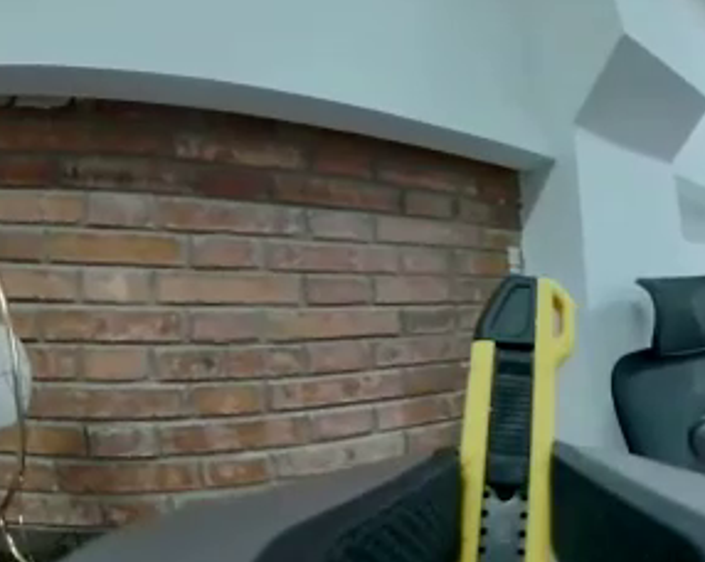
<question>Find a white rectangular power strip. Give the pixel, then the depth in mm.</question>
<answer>I don't see the white rectangular power strip anywhere in the frame.</answer>
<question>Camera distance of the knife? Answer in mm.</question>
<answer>91 mm</answer>
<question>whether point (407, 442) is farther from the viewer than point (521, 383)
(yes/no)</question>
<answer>yes</answer>
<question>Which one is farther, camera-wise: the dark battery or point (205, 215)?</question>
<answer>This photo doesn't show any dark battery.</answer>
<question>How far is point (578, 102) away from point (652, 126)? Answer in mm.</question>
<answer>242 mm</answer>
